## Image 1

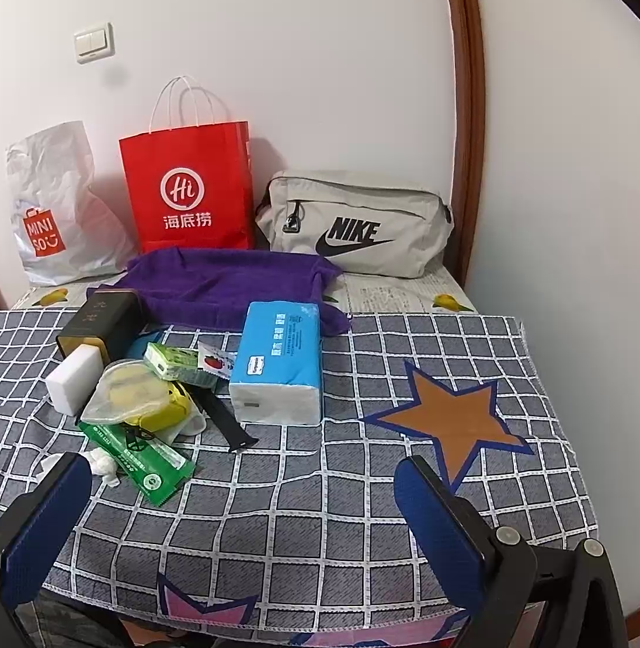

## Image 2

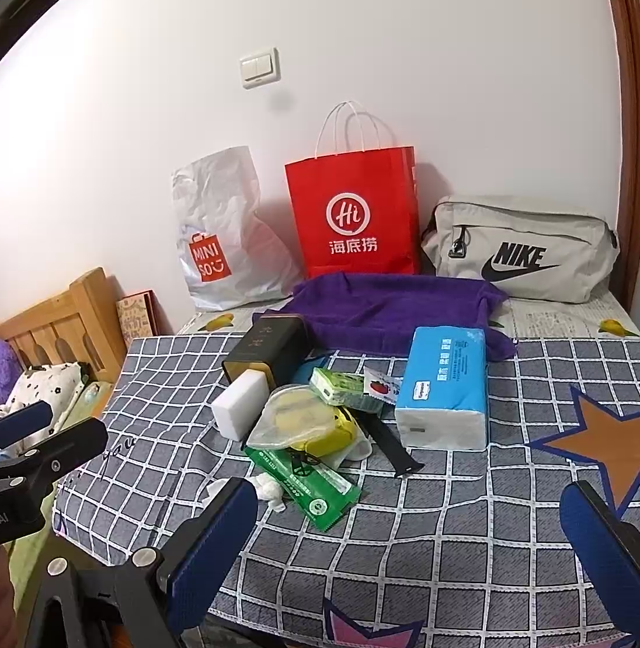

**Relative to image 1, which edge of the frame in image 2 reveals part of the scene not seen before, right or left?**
left

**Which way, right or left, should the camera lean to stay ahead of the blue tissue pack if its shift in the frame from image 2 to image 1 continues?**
left

